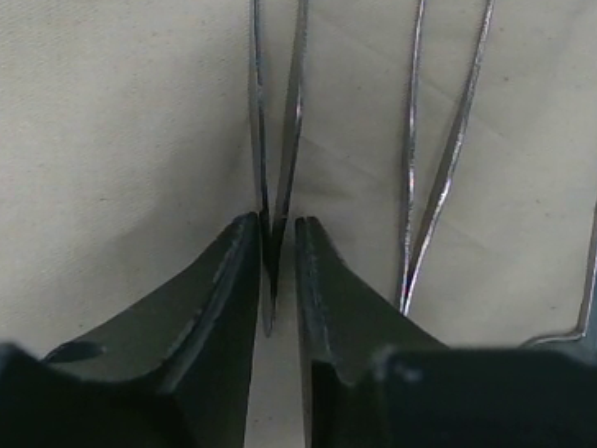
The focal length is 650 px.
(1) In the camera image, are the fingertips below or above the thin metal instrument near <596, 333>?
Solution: above
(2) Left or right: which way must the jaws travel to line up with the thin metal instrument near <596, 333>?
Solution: right
